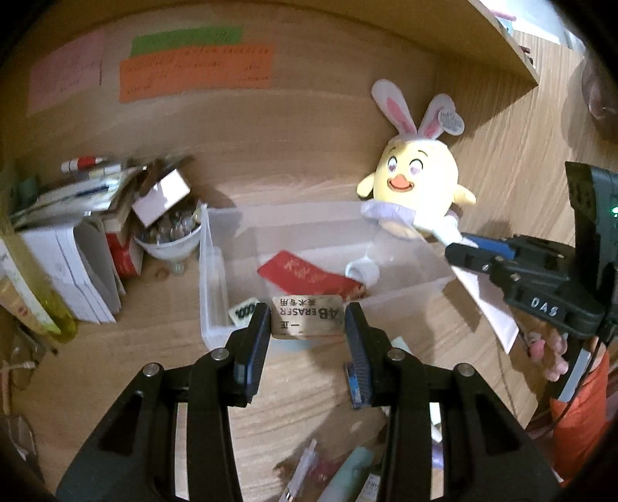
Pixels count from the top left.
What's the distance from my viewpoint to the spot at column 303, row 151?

around 35.7 cm

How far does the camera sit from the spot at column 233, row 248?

around 30.3 cm

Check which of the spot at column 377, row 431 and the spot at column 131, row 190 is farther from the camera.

the spot at column 131, row 190

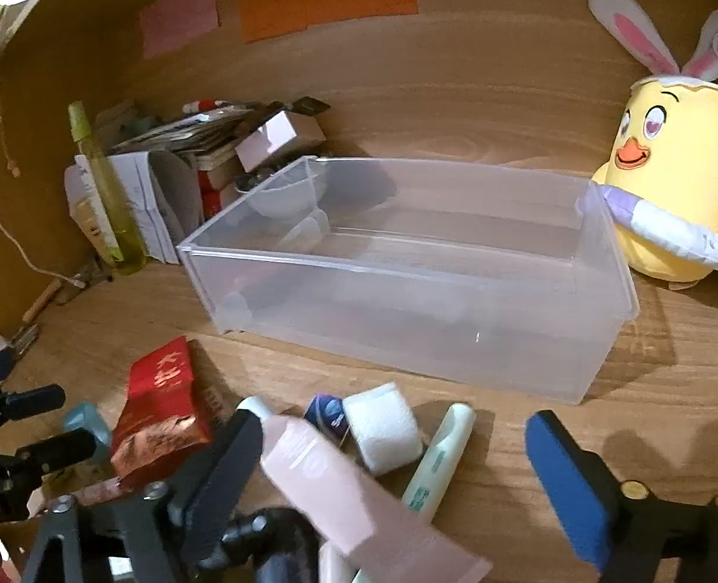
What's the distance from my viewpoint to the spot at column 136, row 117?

around 44.0 cm

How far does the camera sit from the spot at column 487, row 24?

around 26.6 cm

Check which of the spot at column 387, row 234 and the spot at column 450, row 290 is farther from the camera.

the spot at column 387, row 234

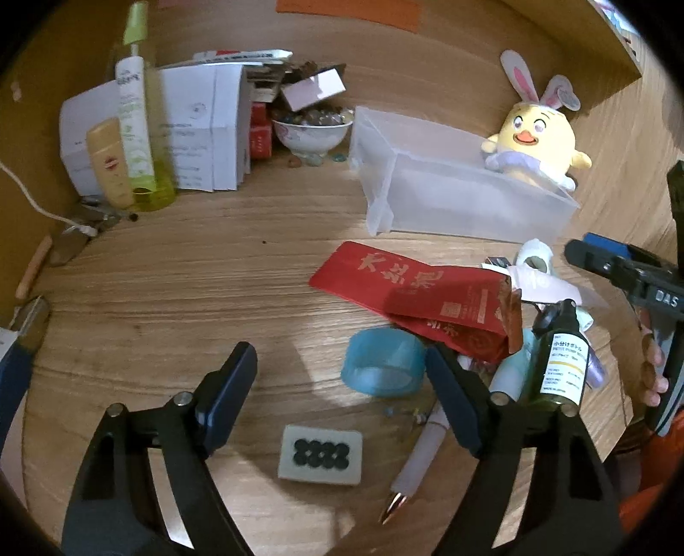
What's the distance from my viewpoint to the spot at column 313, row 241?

around 20.5 cm

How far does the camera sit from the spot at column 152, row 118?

around 15.8 cm

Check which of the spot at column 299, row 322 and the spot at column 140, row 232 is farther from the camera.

the spot at column 140, row 232

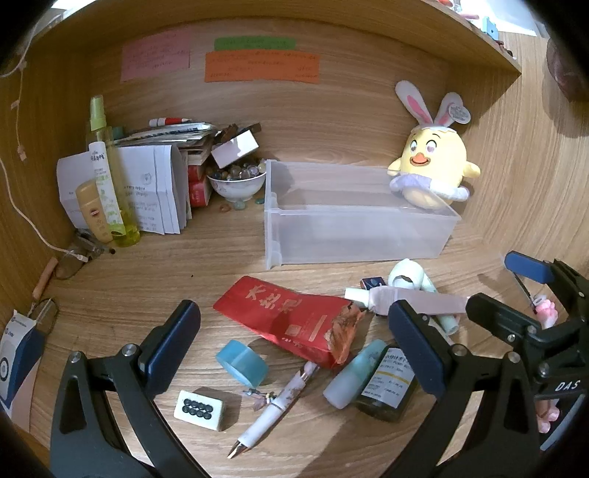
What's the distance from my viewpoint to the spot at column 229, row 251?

around 28.1 cm

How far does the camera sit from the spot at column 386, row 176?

around 37.0 cm

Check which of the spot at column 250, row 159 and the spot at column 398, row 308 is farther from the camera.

the spot at column 250, row 159

